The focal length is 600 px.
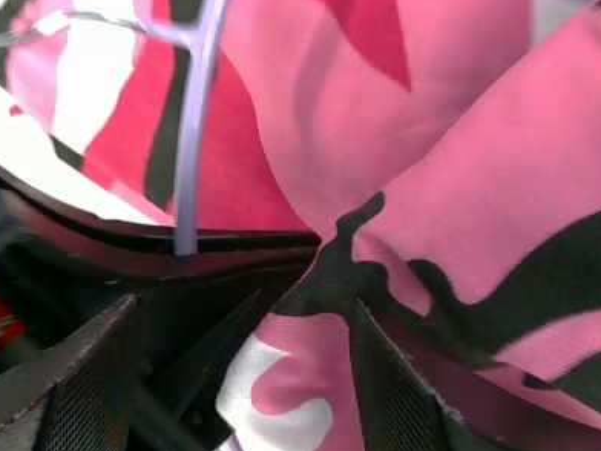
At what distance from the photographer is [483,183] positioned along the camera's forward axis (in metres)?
0.156

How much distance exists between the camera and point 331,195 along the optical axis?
233 millimetres

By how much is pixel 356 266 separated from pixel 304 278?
0.017 meters

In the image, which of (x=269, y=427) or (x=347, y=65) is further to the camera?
(x=347, y=65)

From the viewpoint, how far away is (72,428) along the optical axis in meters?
0.089

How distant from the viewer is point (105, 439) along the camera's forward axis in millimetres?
109

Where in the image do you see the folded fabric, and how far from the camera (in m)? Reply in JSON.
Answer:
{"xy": [497, 180], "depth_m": 0.154}

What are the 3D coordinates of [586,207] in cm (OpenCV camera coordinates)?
(6.8, -0.4, 14.8)

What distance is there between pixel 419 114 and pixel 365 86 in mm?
21

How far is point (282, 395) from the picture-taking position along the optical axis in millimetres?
167

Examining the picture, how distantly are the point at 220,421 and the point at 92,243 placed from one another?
68 millimetres

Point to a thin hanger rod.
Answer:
[197, 102]

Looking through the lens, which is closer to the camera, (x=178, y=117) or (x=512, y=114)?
(x=512, y=114)

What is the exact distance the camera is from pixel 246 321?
18.9 centimetres

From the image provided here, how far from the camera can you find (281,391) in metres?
0.167

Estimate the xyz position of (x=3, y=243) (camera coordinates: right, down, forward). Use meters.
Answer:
(-0.065, 0.004, 0.126)

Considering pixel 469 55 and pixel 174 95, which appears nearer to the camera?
pixel 469 55

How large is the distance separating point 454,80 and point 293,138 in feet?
0.204

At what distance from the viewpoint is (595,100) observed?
0.147m
